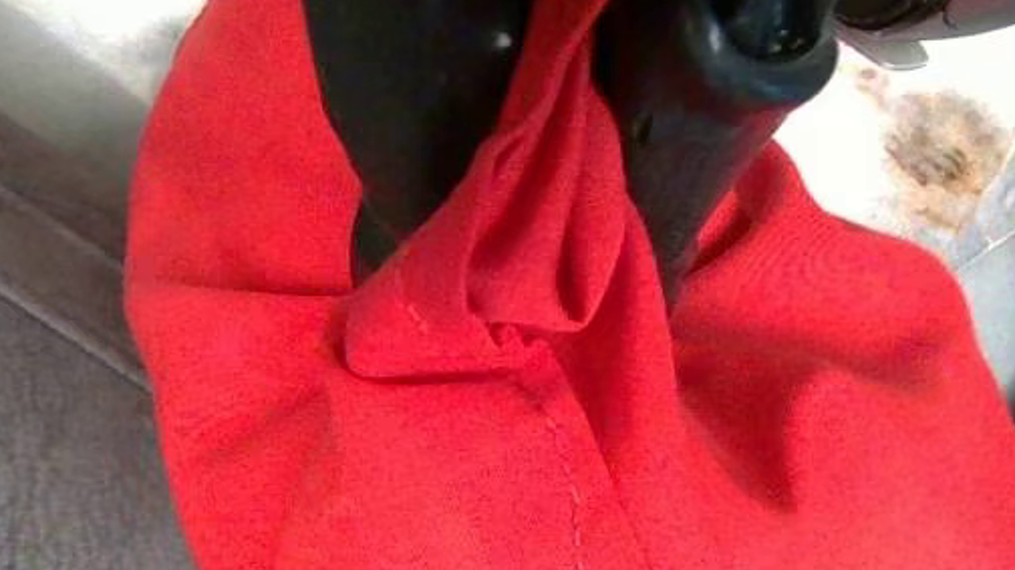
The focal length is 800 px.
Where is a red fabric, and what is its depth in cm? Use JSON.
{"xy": [740, 558], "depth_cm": 8.1}
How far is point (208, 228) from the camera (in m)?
0.12
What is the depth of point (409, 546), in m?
0.08
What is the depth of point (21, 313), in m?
0.17
